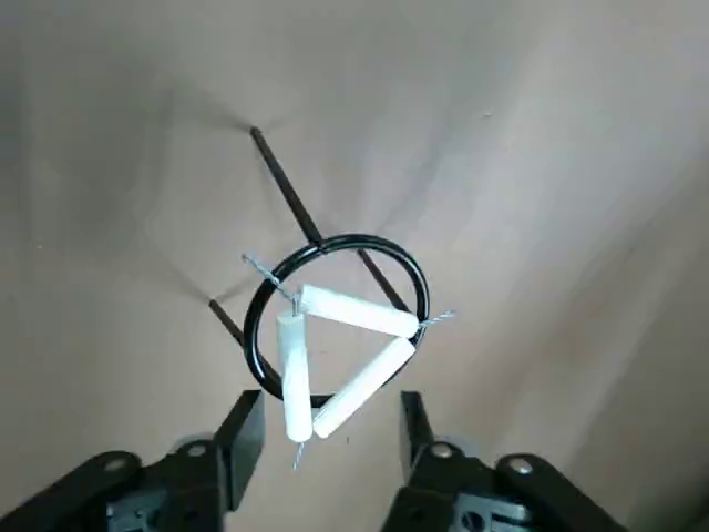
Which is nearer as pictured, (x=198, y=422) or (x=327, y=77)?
(x=327, y=77)

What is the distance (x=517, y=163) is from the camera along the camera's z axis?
0.337m

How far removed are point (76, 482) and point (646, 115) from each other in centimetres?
45.5

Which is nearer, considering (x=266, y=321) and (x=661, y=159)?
(x=266, y=321)

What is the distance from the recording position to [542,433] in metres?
0.522

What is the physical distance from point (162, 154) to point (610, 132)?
351 mm

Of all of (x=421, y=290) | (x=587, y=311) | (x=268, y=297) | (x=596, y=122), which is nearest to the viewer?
(x=268, y=297)

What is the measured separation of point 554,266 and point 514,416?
7.27 inches

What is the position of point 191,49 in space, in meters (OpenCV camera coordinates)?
(-0.087, -0.117, 0.223)

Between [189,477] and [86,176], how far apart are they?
0.198m

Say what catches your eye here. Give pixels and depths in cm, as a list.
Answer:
- clay triangle (338, 351): 34.6 cm

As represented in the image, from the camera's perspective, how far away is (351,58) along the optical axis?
0.256m

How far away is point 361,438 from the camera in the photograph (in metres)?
0.400

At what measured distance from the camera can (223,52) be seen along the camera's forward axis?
9.04 inches

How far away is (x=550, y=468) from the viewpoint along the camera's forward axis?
0.100 m

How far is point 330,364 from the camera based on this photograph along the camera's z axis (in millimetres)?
348

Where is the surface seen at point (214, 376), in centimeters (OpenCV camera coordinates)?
(-10.3, 7.6, 31.1)

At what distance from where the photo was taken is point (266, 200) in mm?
272
